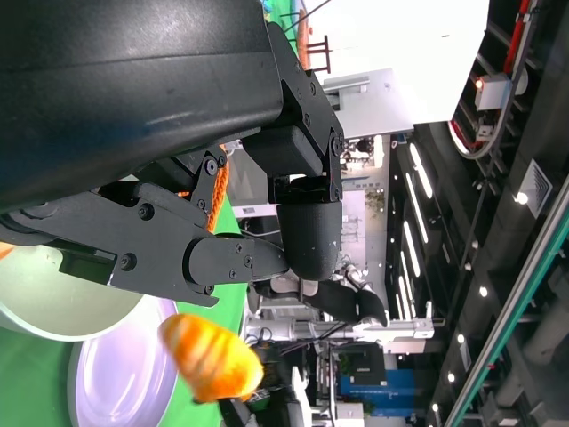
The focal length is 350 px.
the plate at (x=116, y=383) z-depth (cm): 40.0
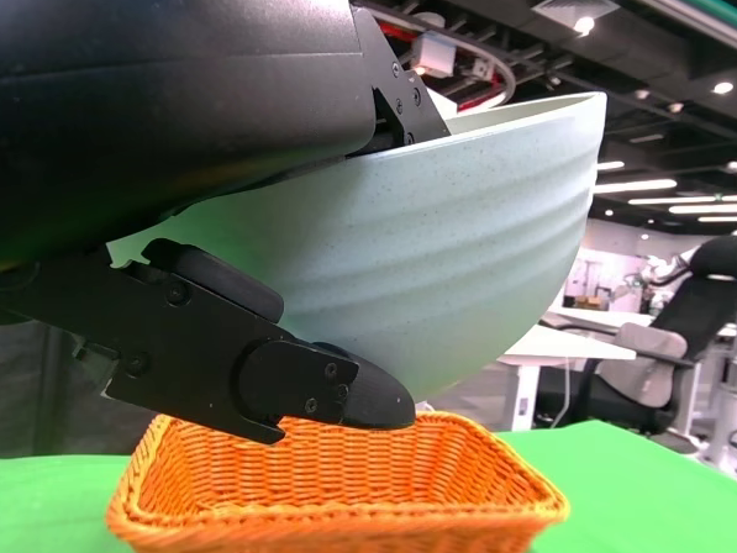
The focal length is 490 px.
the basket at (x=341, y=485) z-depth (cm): 44.1
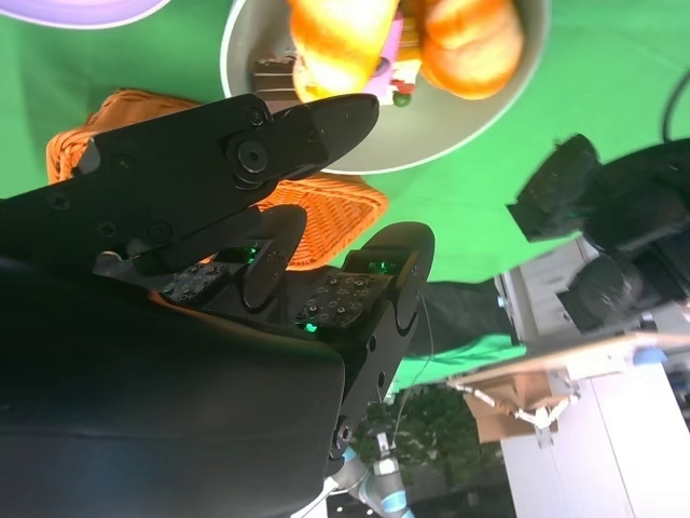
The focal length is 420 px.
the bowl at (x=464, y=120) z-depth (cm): 32.7
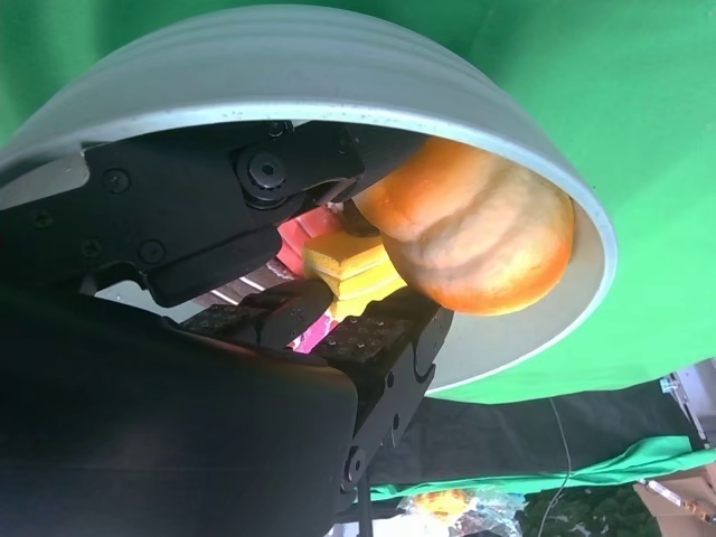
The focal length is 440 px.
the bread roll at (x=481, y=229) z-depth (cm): 12.1
